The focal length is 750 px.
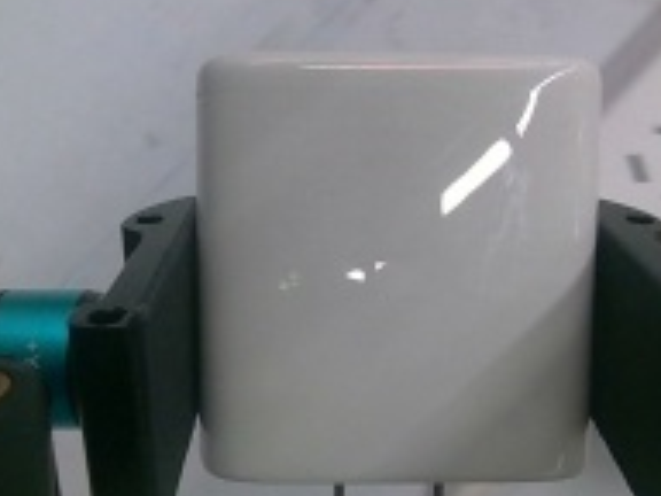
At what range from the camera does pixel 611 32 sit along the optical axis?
23.3cm

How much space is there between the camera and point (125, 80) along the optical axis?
0.23m

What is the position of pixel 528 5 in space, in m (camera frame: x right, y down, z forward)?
(0.062, -0.076, 0.234)

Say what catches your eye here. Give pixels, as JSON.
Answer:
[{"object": "glossy white plug-in charger cube", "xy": [401, 263]}]

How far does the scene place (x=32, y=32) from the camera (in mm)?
232

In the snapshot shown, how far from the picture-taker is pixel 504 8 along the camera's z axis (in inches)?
9.19

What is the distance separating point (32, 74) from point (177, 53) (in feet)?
0.15

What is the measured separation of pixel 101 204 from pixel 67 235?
0.54 inches

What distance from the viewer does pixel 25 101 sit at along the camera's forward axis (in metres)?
0.23

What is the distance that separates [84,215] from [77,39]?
56 mm

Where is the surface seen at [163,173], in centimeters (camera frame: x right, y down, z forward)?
(-5.1, -2.2, 22.5)

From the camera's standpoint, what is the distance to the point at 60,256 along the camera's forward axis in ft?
0.73

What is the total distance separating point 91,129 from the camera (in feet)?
0.75

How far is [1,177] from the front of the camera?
8.89 inches
